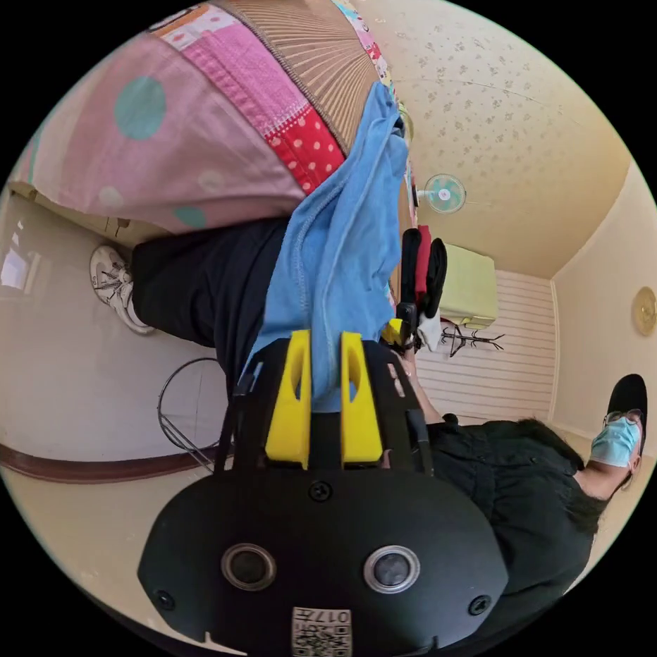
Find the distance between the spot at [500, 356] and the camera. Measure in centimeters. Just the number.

230.2

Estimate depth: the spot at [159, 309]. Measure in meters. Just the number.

0.303

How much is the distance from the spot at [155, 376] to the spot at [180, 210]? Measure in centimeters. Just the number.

63.3

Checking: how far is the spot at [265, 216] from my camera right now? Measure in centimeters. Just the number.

24.6

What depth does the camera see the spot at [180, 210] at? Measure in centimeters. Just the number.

21.7

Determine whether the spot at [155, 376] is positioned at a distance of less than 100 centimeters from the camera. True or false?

True

